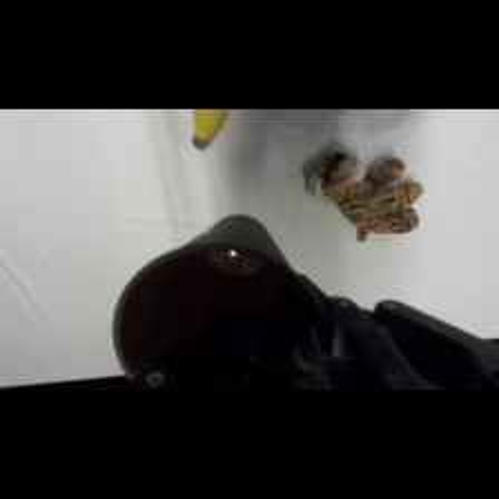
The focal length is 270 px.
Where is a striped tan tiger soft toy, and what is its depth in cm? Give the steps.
Position in the image: (373, 206)
Edges: (330, 153), (410, 229)
Size in pixels = √((410 - 330)² + (229 - 153)²) = 110 px
Physical size ≈ 13.1 cm
Depth = focal length × physical size / size in pixels = 270 × 13.1 / 110 = 32.2 cm
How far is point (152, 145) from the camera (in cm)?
36.1
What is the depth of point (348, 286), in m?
0.430
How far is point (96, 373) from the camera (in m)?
0.523
